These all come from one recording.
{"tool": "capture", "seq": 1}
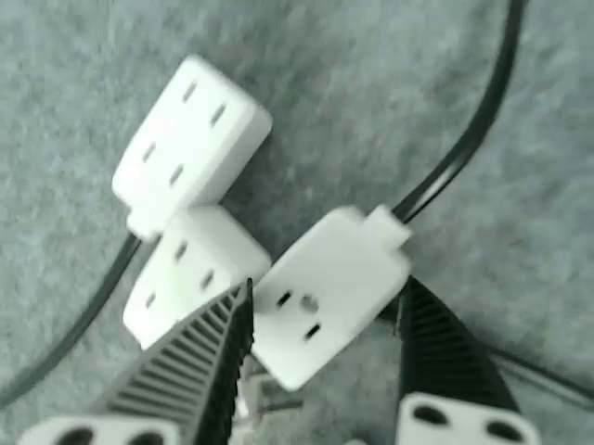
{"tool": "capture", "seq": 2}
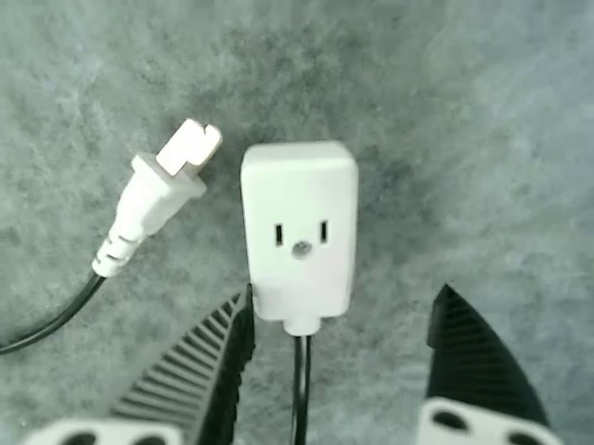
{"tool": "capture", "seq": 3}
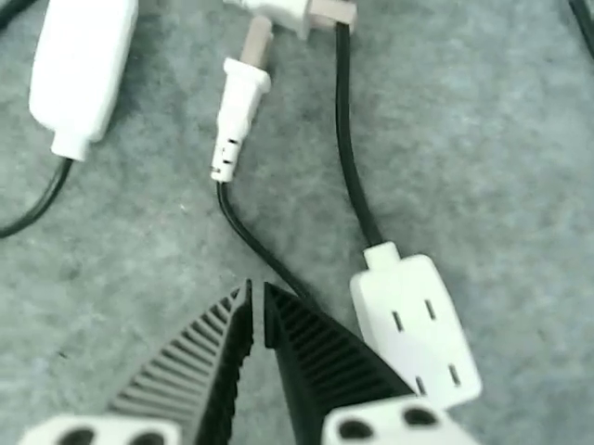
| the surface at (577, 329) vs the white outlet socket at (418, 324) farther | surface at (577, 329) |
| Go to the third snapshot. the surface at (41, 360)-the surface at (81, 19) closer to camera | surface at (81, 19) |
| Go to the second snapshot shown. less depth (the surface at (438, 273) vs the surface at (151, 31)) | surface at (151, 31) |
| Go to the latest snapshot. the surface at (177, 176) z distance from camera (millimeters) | 150 |
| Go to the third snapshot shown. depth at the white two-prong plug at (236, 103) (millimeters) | 136 |
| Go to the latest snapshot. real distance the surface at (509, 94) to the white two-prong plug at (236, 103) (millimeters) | 106 |
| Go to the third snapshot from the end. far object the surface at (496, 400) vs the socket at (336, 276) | socket at (336, 276) |
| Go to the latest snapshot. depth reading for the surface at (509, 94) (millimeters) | 163 |
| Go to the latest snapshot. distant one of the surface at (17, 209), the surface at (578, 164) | surface at (578, 164) |
